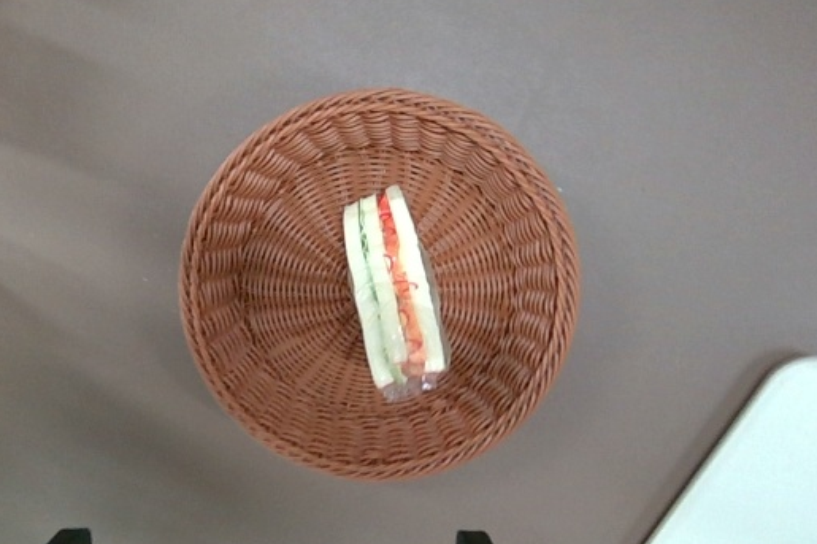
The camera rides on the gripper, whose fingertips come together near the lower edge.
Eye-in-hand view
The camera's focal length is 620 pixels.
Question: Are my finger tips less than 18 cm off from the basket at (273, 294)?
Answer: no

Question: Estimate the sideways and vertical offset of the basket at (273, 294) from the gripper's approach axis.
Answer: left: 2.8 cm, then up: 3.3 cm

